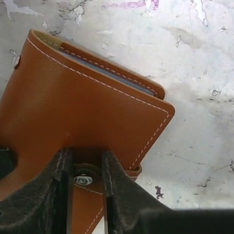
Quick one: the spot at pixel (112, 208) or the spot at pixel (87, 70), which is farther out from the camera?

The spot at pixel (87, 70)

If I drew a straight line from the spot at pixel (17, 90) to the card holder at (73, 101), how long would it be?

2.7 cm

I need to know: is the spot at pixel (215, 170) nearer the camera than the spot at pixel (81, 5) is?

No

